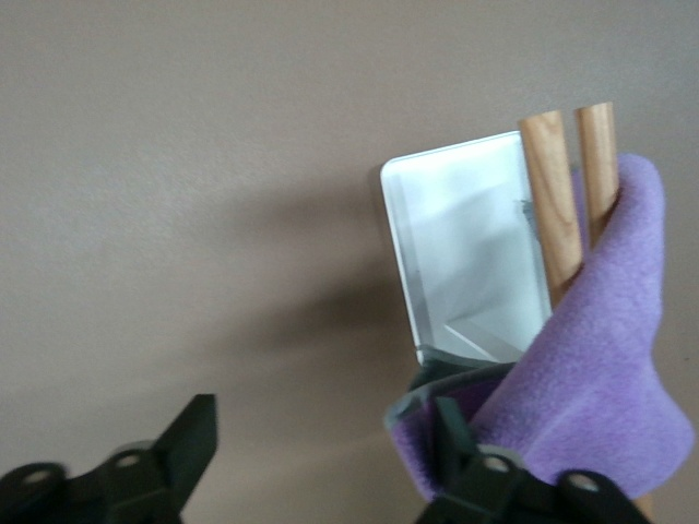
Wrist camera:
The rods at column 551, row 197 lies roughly 4.9 inches from the fingertips.
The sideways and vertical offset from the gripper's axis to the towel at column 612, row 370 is 4.1 inches right and 1.0 inches up.
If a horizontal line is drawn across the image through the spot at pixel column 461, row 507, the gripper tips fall above it.
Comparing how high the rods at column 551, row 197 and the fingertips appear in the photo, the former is higher.
